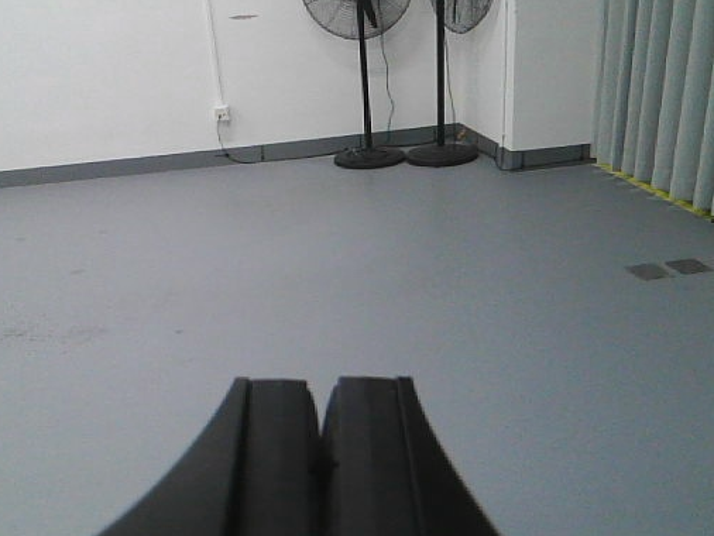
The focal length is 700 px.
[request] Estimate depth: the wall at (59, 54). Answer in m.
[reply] Roughly 3.551m from the viewpoint.
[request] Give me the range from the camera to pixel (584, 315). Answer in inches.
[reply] Maybe 81.1in.
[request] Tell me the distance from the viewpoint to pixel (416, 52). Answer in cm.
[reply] That's 382.8cm.
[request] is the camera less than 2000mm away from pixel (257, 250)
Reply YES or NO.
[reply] NO
